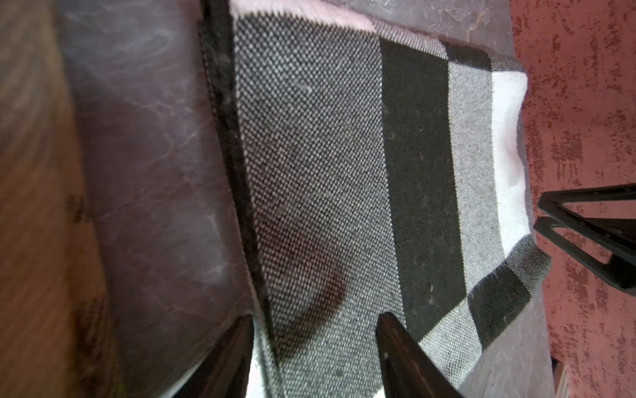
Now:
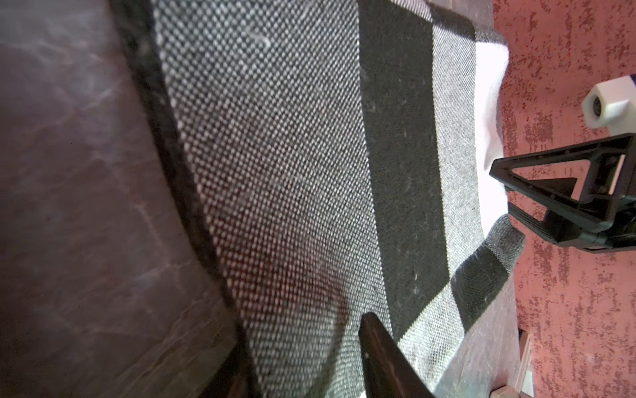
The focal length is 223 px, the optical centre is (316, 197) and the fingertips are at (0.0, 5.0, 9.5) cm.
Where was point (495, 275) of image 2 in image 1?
[516, 295]
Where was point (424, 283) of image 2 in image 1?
[440, 295]
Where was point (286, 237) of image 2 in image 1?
[308, 240]
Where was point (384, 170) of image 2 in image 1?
[401, 189]
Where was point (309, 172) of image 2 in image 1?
[337, 189]
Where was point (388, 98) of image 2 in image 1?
[406, 127]
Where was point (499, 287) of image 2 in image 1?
[519, 307]
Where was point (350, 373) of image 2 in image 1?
[366, 368]
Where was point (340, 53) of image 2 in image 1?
[365, 93]
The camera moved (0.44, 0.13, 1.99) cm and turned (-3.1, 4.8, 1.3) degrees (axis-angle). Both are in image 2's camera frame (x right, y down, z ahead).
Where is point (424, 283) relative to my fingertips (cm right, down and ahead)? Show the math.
In image 1: (440, 295)
Lens distortion: small
Corrected for the turn = (440, 295) rotated by (3.1, -4.8, -1.3) degrees = (416, 275)
Parallax in x = 416 - 424 = -8 px, too small to triangulate
Depth ≈ 14.5 cm
Right of the camera ≈ 7.1 cm
Down from the camera ≈ 5.2 cm
Offset = (right, down, depth) - fingertips = (7.1, 5.2, 14.5) - (0.0, 5.0, 9.5) = (7.1, 0.2, 5.0) cm
Would closing now pinch that exact spot? no
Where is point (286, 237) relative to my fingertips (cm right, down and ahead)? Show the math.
In image 1: (308, 240)
Lens distortion: small
Corrected for the turn = (308, 240) rotated by (3.1, -4.8, -1.3) degrees = (290, 228)
Parallax in y = 228 - 237 = -9 px, too small to triangulate
Depth ≈ 8.3 cm
Right of the camera = (x - centre x) · depth / focal length = (286 - 316) · 8.3 / 223 = -1.1 cm
Down from the camera = (y - centre y) · depth / focal length = (237 - 197) · 8.3 / 223 = 1.5 cm
Offset = (right, down, depth) - fingertips = (-1.1, 1.5, 8.3) - (0.0, 5.0, 9.5) = (-1.1, -3.5, -1.2) cm
Would closing now pinch that exact spot? no
